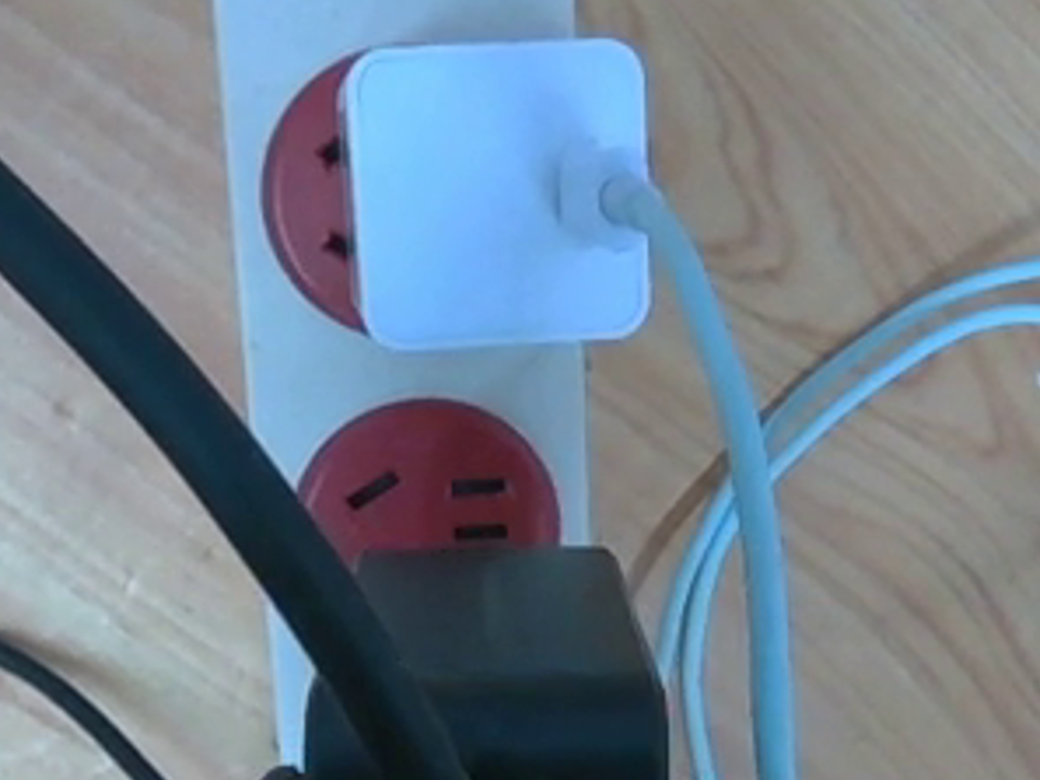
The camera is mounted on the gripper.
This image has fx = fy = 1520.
**Question:** If you crop this photo from the top edge downward, is the white square charger the last of the two to be cut away, compared with the black rectangular plug?
**Answer:** no

**Question:** Cutting away the image from the bottom up, is the black rectangular plug gone before the white square charger?
**Answer:** yes

